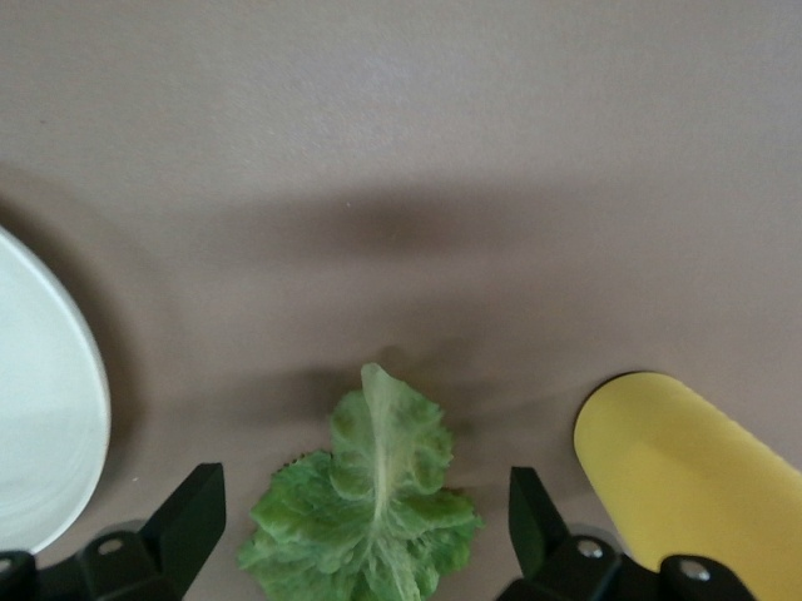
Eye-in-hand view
Pretend the robot grabs the white plate near (x=54, y=391) and brings it to the leaf. Does the gripper carry it left or right in the frame?
=> right
In screen terms, is the leaf up or down from the white plate near (x=54, y=391)?
=> down
